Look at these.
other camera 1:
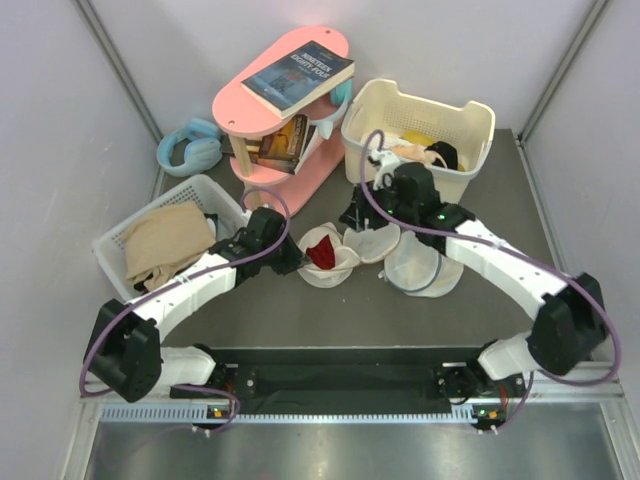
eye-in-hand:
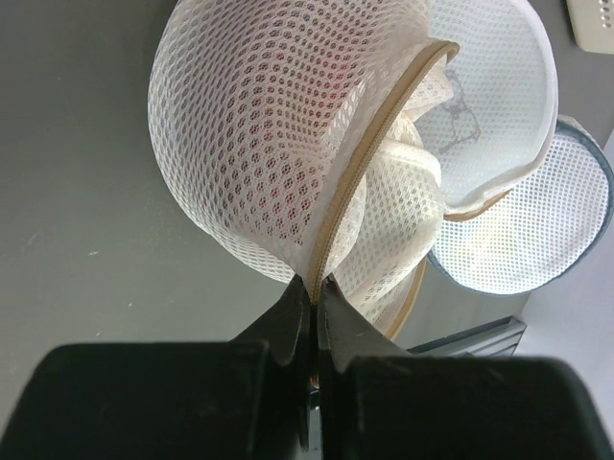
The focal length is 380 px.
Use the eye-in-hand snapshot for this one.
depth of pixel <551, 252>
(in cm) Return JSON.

{"value_cm": 34.3}

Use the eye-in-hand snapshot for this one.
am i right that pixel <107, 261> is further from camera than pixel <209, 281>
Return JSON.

{"value": false}

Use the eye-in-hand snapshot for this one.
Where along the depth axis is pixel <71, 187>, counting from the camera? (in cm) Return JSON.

{"value_cm": 17.4}

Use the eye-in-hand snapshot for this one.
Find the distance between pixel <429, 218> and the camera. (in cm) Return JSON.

{"value_cm": 20.6}

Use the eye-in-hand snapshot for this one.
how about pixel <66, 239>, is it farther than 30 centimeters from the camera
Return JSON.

{"value": false}

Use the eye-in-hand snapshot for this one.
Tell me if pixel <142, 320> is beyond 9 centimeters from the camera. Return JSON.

{"value": true}

